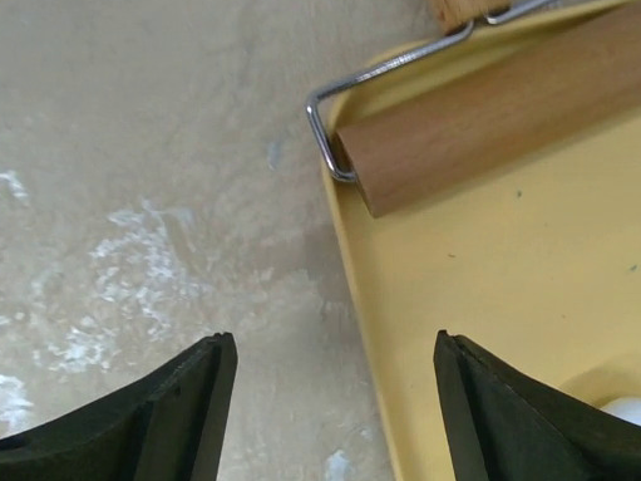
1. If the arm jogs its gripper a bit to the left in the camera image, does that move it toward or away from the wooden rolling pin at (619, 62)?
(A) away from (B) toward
(A) away from
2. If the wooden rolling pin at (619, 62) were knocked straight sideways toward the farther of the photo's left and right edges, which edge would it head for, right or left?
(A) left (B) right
(A) left
